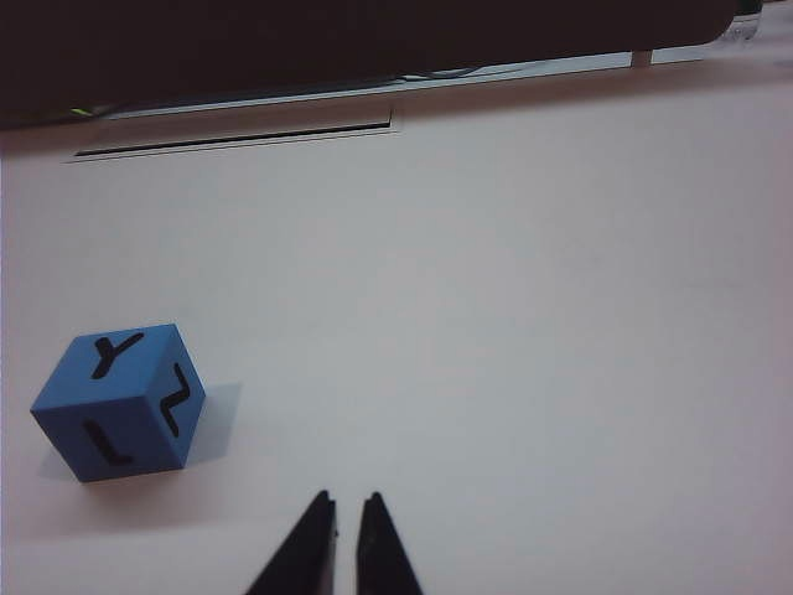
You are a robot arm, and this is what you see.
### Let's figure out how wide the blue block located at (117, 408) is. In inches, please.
The blue block located at (117, 408): about 3.1 in.

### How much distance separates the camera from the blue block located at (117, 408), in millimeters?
240 mm.

